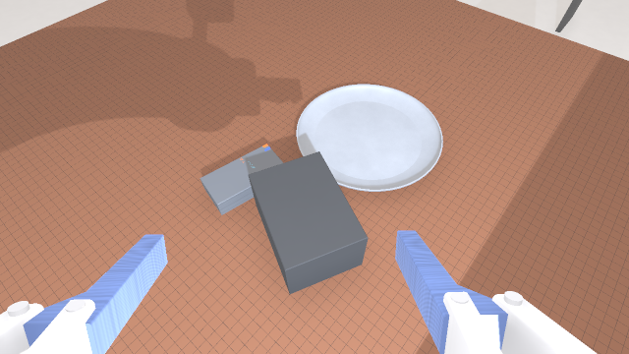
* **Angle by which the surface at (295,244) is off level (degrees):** 0
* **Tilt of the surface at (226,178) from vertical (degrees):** 90
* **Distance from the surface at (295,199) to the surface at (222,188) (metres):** 0.109
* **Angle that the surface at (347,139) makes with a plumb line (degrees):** 90
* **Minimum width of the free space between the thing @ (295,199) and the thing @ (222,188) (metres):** 0.013
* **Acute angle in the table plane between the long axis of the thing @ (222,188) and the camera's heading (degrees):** 55
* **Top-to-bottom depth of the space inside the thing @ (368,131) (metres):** 0.013
